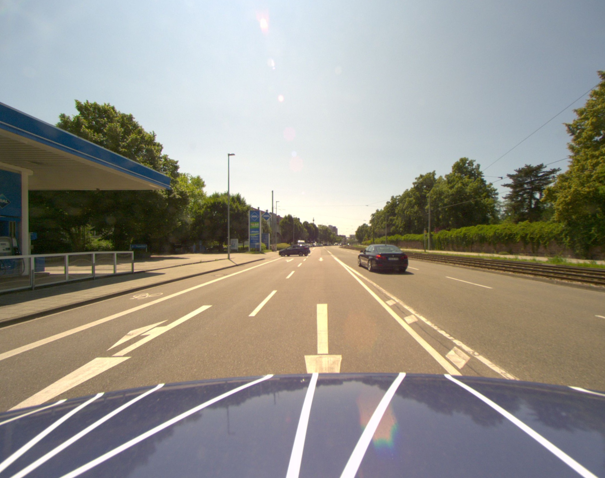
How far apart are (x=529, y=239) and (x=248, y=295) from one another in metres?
28.6

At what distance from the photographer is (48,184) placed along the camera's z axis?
14.1 meters

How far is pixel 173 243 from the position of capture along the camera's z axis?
47.6 meters

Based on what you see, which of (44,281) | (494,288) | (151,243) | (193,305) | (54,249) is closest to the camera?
(193,305)

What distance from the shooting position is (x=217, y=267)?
17763 mm

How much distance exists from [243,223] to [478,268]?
1607 inches

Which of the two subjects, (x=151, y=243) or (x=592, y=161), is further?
(x=151, y=243)

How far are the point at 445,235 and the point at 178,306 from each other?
4170 cm

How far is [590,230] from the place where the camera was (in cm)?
1827

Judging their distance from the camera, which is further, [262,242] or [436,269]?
[262,242]

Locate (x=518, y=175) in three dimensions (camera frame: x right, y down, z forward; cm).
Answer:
(4145, -1218, 4731)

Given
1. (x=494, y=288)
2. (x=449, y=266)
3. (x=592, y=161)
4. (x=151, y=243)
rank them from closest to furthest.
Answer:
(x=494, y=288), (x=449, y=266), (x=592, y=161), (x=151, y=243)

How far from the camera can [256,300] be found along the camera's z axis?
779 centimetres

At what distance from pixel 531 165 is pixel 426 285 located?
180 feet

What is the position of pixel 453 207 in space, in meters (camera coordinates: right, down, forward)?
(25.81, -5.31, 42.63)

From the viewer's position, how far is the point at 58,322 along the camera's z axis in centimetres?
616

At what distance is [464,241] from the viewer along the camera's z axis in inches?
1357

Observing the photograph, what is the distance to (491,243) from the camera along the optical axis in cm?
2963

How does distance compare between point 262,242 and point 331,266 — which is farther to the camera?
point 262,242

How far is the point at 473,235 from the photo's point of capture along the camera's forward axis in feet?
106

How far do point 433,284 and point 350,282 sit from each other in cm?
303

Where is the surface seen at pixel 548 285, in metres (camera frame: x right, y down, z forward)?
(8.95, 1.67, 8.83)

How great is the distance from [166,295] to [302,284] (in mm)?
4828
